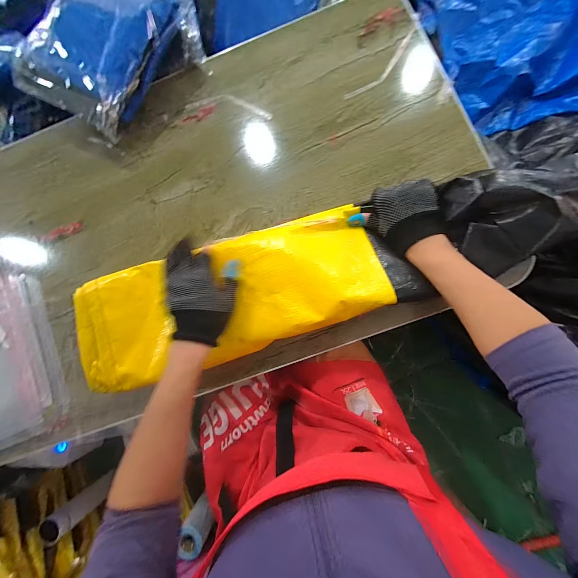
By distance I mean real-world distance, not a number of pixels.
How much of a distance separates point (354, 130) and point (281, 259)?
0.890ft

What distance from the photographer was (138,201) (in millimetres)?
485

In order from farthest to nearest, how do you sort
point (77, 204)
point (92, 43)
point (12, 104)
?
1. point (12, 104)
2. point (77, 204)
3. point (92, 43)

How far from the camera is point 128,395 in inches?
18.33

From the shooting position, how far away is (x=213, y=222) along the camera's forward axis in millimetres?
465

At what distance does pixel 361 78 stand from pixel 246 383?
1.920 ft

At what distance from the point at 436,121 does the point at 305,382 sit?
1.653ft

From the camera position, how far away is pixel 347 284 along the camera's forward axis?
37.8cm

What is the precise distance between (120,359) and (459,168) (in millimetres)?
612

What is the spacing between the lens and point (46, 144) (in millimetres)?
524

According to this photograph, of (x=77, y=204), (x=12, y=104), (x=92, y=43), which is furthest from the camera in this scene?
(x=12, y=104)

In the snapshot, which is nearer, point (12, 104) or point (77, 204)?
point (77, 204)

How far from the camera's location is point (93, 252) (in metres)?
0.492

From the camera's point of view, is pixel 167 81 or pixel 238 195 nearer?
pixel 238 195

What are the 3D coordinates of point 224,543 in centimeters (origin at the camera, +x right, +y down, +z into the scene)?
(-5.5, 21.6, 22.3)

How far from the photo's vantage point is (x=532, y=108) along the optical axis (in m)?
0.591

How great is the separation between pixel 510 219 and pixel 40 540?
46.93 inches

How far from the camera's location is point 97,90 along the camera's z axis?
0.432 metres

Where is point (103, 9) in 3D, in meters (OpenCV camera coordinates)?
(-0.307, -0.463, 0.434)

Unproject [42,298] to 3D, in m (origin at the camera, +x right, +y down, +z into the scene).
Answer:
(-0.449, 0.018, 0.479)

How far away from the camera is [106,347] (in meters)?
0.396

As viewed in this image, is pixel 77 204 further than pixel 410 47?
Yes

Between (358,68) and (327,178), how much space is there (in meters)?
0.213
